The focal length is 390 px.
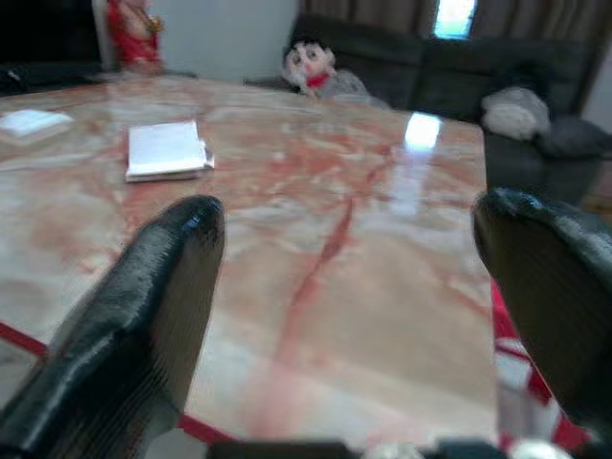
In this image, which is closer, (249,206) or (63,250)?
(63,250)

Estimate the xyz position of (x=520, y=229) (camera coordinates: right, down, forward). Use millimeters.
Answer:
(46, 1, 81)

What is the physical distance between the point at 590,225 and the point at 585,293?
13mm

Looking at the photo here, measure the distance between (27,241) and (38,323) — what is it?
0.360ft

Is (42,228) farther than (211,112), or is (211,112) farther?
(211,112)

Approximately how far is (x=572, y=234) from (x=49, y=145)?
1.988 feet

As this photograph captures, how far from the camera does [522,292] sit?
0.269 ft

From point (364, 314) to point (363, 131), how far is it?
0.512 metres

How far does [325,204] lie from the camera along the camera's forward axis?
429 millimetres

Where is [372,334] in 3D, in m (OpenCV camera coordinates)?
(0.046, 0.074, 0.258)

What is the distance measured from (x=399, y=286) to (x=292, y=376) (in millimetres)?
123

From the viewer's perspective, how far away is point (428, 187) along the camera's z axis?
50.0 centimetres

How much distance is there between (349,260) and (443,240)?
10.8 centimetres

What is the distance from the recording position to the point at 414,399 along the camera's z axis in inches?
8.48

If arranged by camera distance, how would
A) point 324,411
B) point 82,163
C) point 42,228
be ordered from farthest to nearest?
point 82,163 → point 42,228 → point 324,411

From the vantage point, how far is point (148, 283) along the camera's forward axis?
0.061m

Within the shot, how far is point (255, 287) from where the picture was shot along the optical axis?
29.2 centimetres

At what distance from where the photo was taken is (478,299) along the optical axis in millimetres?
300

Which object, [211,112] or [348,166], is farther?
[211,112]

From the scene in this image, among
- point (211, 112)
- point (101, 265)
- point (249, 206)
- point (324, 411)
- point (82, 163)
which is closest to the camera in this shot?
point (324, 411)

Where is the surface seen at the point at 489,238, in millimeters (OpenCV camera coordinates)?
(46, 4, 95)

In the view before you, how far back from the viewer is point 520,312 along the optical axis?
0.275ft

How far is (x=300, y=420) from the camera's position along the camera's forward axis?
19.9 centimetres
